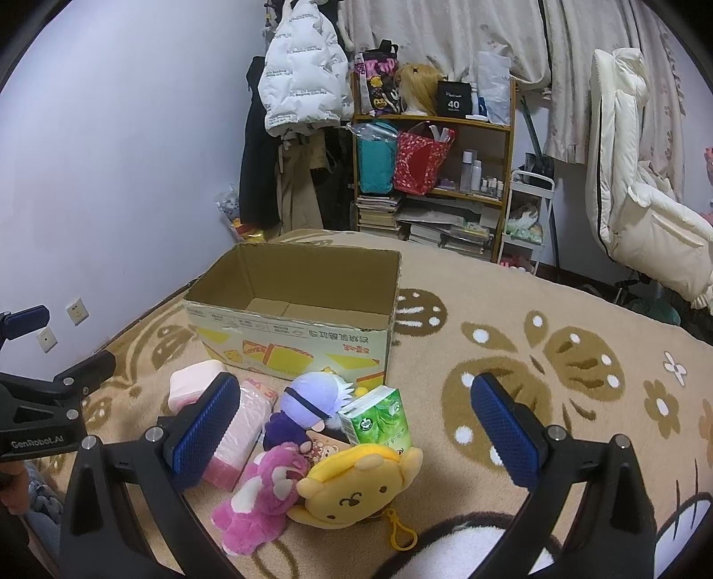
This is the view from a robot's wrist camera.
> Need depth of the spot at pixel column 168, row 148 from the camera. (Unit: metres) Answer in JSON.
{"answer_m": 0.867}
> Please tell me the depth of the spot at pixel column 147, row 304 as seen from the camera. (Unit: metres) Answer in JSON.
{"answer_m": 1.025}
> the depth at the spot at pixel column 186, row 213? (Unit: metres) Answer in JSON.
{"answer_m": 1.073}
